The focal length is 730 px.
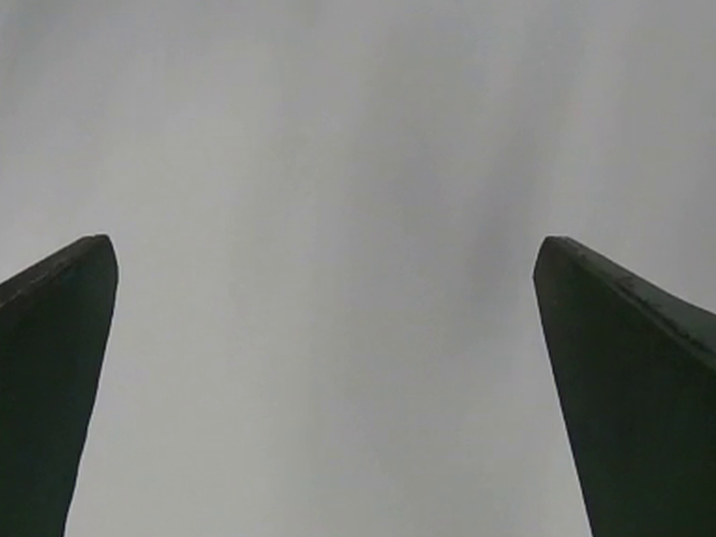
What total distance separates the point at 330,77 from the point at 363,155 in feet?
0.209

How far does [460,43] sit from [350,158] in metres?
0.102

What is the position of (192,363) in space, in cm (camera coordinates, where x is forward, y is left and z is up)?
(47.5, 10.9, -6.2)

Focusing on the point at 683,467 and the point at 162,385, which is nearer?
the point at 683,467

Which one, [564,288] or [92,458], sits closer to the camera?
[564,288]

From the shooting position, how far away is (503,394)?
1.357 feet

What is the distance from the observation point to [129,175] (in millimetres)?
518

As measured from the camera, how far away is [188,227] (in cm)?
49.7

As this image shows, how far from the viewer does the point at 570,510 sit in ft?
1.284

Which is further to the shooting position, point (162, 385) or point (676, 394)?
point (162, 385)

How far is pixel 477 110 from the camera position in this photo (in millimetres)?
452

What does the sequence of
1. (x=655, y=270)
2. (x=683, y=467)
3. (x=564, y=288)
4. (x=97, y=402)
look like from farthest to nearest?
(x=97, y=402) > (x=655, y=270) > (x=564, y=288) > (x=683, y=467)

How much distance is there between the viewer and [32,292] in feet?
0.385

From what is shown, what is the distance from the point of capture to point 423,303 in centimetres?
43.8

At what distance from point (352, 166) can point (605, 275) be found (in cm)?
35.2

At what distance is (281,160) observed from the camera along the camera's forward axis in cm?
48.6

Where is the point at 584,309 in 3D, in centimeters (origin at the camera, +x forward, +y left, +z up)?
(13.2, -4.0, -0.7)

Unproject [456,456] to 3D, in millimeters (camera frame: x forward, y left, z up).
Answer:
(414, -55, -105)

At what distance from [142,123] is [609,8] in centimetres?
32.5

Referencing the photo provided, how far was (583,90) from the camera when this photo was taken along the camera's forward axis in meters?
0.435

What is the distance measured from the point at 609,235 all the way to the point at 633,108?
0.252 ft

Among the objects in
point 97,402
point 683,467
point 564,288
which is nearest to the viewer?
point 683,467

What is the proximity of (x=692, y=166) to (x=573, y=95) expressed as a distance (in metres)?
0.078
